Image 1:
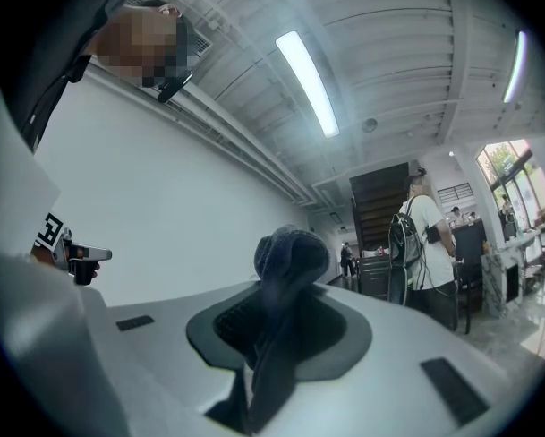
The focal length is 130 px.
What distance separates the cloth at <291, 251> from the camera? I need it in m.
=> The camera sees the cloth at <291, 251> at a depth of 0.10 m.
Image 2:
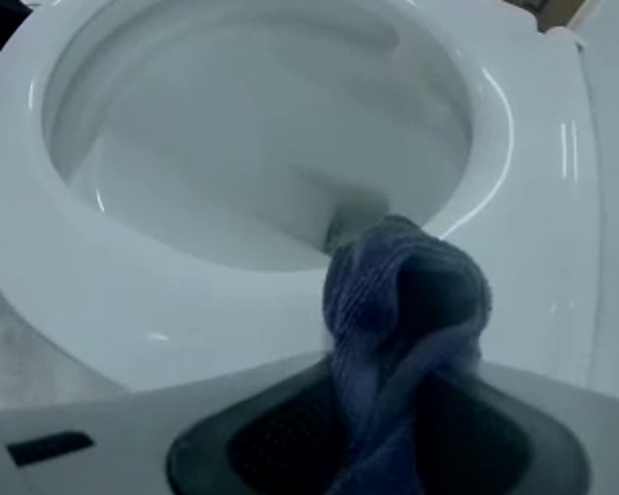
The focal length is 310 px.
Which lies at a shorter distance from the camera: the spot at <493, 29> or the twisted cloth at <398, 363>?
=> Comparing the spot at <493, 29> with the twisted cloth at <398, 363>, the nearer to the camera is the twisted cloth at <398, 363>.
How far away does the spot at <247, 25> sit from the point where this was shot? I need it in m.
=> The distance between the lens and the spot at <247, 25> is 0.26 m.
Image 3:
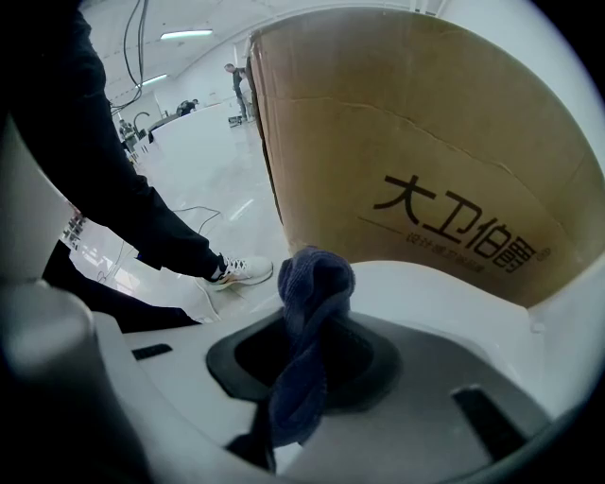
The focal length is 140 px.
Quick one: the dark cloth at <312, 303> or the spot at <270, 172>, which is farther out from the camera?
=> Out of the spot at <270, 172> and the dark cloth at <312, 303>, the one further from the camera is the spot at <270, 172>.
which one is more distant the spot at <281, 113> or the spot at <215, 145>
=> Depth comparison of the spot at <281, 113> and the spot at <215, 145>: the farther is the spot at <215, 145>.
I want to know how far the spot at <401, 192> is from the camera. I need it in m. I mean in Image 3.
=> The estimated depth of the spot at <401, 192> from the camera is 0.19 m.
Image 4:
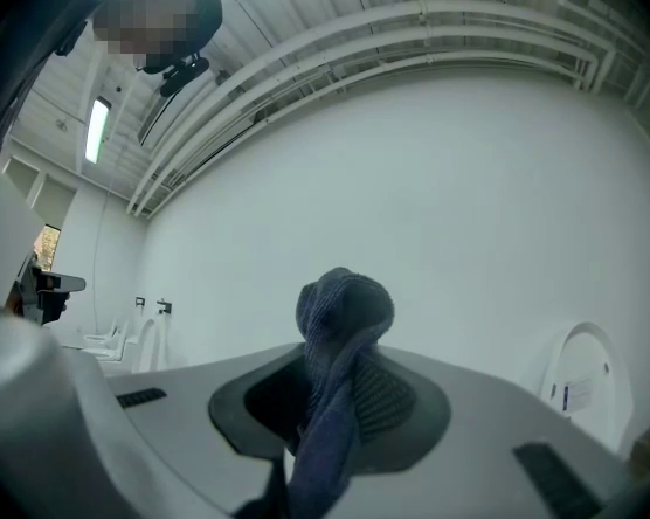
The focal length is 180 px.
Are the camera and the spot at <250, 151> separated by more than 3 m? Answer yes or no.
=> No.
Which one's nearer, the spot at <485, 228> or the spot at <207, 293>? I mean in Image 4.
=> Comparing the spot at <485, 228> and the spot at <207, 293>, the smaller distance from the camera belongs to the spot at <485, 228>.
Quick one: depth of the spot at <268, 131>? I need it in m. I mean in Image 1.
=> The scene depth at the spot at <268, 131> is 1.70 m.
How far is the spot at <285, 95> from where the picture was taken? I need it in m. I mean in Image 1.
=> The picture puts the spot at <285, 95> at a depth of 1.21 m.
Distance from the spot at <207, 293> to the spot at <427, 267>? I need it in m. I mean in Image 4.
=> Measured in 3D, the distance from the spot at <427, 267> to the spot at <207, 293> is 1.17 m.
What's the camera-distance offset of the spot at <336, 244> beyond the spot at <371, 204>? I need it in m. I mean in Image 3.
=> Along the optical axis, the spot at <336, 244> is offset behind the spot at <371, 204> by 0.13 m.
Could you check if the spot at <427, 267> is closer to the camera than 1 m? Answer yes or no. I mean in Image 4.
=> Yes.
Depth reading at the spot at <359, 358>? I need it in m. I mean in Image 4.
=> Looking through the camera, the spot at <359, 358> is about 0.09 m away.
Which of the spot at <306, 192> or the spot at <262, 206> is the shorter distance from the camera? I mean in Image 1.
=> Of the spot at <306, 192> and the spot at <262, 206>, the lower depth value goes to the spot at <262, 206>.
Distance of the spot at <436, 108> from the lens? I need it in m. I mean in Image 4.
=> The distance from the camera to the spot at <436, 108> is 0.63 m.
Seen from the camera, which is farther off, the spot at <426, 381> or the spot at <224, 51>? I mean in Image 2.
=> Of the spot at <426, 381> and the spot at <224, 51>, the one sitting further away is the spot at <224, 51>.
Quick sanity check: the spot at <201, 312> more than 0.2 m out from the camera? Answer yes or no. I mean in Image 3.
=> Yes.
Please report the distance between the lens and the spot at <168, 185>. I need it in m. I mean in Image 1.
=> In camera coordinates, the spot at <168, 185> has a depth of 1.08 m.
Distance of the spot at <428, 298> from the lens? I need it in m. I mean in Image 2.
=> From where the picture was taken, the spot at <428, 298> is about 0.10 m away.
